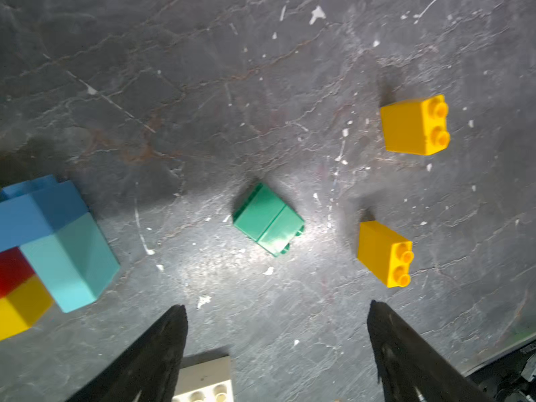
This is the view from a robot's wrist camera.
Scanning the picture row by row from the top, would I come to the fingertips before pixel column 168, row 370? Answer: Yes.
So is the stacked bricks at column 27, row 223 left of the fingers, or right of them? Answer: The answer is left.
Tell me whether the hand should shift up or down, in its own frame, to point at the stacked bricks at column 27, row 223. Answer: In gripper coordinates, the vertical direction toward the stacked bricks at column 27, row 223 is up.
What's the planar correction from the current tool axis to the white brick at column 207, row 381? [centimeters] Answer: The alignment correction needed for the white brick at column 207, row 381 in the gripper frame is 5.2 cm to the left and 10.0 cm down.
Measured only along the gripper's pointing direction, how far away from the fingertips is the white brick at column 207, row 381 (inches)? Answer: 1.0 in more.
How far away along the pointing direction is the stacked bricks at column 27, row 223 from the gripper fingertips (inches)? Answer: Close to 0.9 in.
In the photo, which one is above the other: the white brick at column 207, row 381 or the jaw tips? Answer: In the photo, the jaw tips are above the white brick at column 207, row 381.
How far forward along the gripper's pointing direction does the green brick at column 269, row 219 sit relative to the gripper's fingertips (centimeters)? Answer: About 6.1 cm, forward only.
